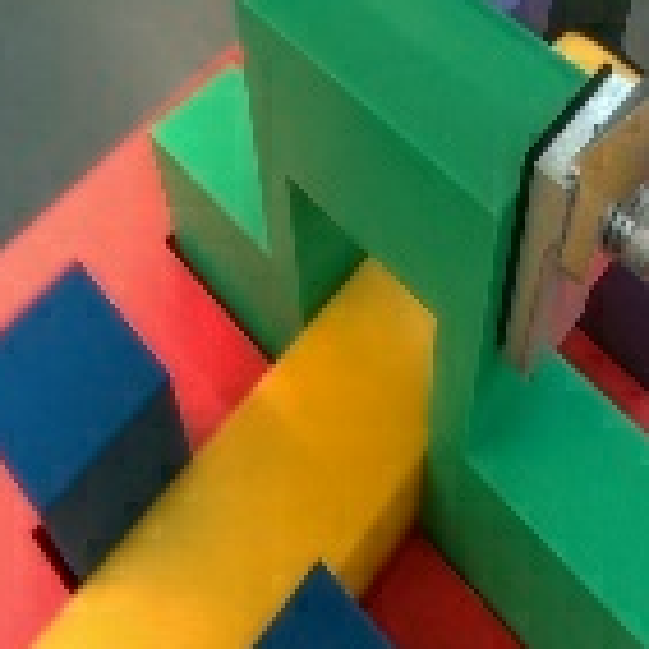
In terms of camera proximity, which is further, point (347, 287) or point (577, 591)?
point (347, 287)

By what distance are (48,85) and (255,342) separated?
0.550 feet

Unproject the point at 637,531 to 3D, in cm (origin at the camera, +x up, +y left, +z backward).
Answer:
(-3.1, -6.2, -13.8)

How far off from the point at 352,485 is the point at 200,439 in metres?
0.05

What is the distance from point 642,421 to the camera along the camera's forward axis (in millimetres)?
193

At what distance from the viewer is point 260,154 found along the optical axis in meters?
0.16

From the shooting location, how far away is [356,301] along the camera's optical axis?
17.7 cm

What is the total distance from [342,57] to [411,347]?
64 millimetres

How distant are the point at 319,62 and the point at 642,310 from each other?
4.30 inches

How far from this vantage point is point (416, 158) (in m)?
0.11

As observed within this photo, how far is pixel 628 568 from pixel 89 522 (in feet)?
0.35

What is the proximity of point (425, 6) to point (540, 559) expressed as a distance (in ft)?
0.28

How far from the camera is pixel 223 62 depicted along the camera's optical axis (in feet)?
0.84

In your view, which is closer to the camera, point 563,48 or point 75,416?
point 75,416

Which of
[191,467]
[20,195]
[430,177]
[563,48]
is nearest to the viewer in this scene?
[430,177]

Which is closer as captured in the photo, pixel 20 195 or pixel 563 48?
pixel 563 48

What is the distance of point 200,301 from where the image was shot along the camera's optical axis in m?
0.21

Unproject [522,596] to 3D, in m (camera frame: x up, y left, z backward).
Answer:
(-0.046, -0.044, -0.157)

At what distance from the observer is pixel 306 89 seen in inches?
5.11

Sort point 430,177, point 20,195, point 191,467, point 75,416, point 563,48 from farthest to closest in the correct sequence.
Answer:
1. point 20,195
2. point 563,48
3. point 191,467
4. point 75,416
5. point 430,177

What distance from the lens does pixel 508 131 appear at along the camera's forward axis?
0.11 m

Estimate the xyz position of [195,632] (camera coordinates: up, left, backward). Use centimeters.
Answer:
(-4.6, 2.6, -14.3)

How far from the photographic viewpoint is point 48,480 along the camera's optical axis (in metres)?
0.13
